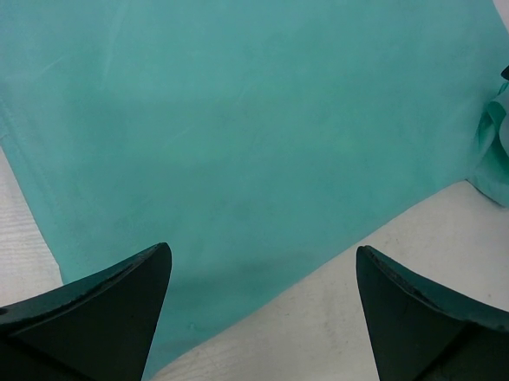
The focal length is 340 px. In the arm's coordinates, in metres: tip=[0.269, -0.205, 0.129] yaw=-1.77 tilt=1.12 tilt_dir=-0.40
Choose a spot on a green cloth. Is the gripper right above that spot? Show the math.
Green cloth: at (251, 134)
Going straight down, the gripper lands at: (212, 261)
Gap right in the picture ~ 0.025 m
Gap up in the picture ~ 0.102 m
Picture right, in the arm's axes = (cos(yaw), sin(yaw)) = (cos(-1.77), sin(-1.77)) = (-0.198, -0.980)
Picture up, in the arm's axes = (-sin(yaw), cos(yaw)) = (0.980, -0.198)
Move = gap right * picture right + gap up * picture up = 0.025 * (-0.198, -0.980) + 0.102 * (0.980, -0.198) = (0.095, -0.045) m
Goal = tip + move = (0.269, -0.205) + (0.095, -0.045) = (0.364, -0.250) m
Distance to move = sqrt(0.095**2 + (-0.045)**2) = 0.105 m
Lined up (within 0.02 m)? 0.105 >= 0.02, so no
